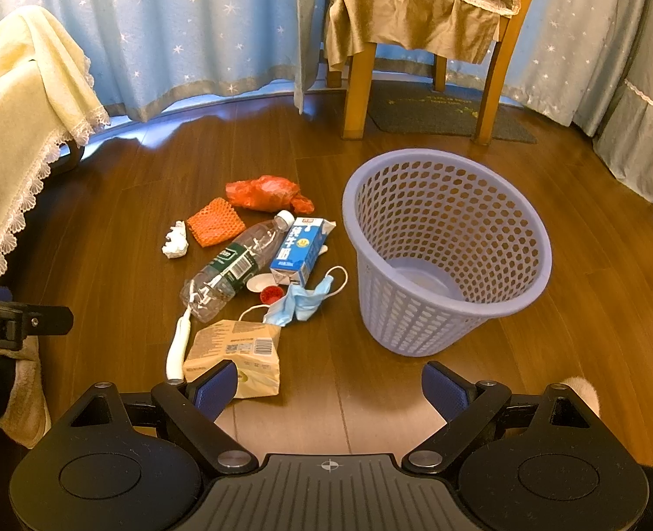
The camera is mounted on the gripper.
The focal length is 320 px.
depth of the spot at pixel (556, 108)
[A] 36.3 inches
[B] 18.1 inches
[A] 36.3 inches
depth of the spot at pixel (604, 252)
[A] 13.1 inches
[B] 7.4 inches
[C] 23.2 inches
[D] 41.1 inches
[C] 23.2 inches
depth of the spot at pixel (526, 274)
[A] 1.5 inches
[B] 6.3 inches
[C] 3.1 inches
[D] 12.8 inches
[D] 12.8 inches
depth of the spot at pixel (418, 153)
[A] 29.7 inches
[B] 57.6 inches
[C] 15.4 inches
[C] 15.4 inches
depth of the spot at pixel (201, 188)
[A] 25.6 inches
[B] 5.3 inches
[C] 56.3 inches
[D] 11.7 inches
[A] 25.6 inches
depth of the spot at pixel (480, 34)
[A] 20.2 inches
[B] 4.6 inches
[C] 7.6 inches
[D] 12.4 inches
[A] 20.2 inches
